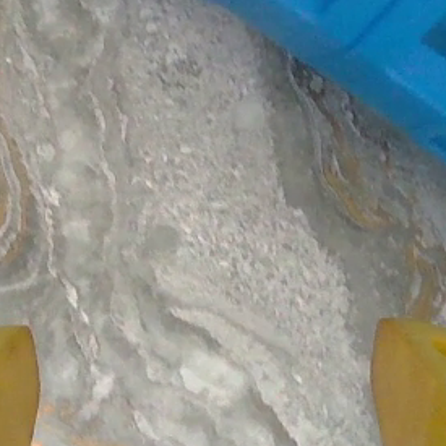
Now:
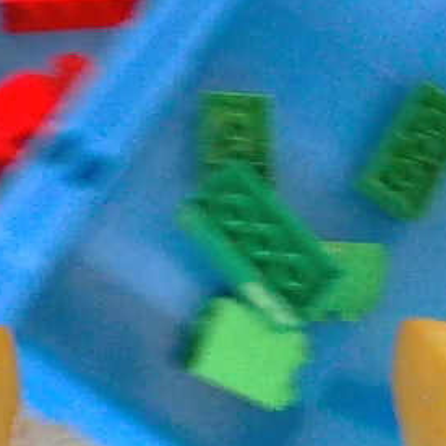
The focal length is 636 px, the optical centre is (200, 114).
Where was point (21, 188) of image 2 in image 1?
out of view
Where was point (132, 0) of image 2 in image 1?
out of view
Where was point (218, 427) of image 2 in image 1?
out of view
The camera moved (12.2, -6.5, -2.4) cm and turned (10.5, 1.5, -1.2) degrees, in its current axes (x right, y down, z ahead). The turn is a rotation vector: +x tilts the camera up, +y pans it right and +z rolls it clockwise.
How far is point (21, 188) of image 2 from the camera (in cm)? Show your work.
In image 1: out of view, so can't triangulate
Depth by eye: about 17.5 cm
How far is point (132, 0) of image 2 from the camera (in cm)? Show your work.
In image 1: out of view, so can't triangulate
Depth by eye: about 29.2 cm
